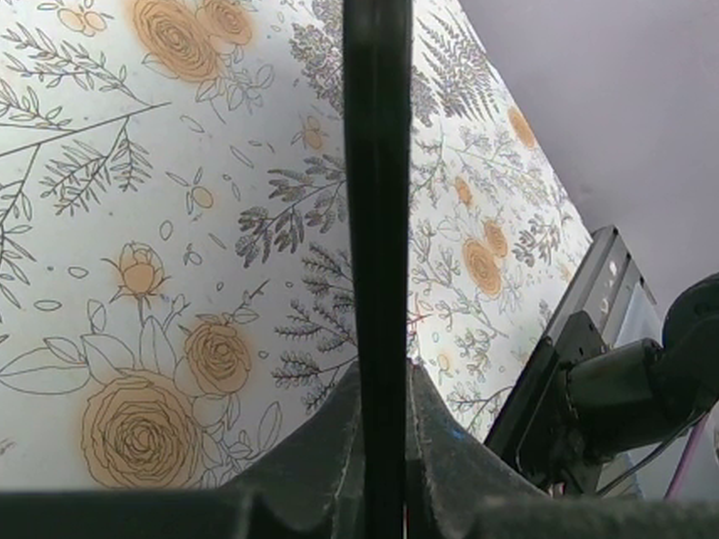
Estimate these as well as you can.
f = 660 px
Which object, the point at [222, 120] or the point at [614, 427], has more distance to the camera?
Farther: the point at [614, 427]

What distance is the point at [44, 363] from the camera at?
The depth is 0.186 metres.

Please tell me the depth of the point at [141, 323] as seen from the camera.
Maybe 0.214 metres.

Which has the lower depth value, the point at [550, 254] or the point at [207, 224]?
Should be the point at [207, 224].

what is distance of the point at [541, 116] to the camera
Estimated at 0.639 metres.

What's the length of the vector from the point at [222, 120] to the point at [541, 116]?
It's about 0.435 metres.

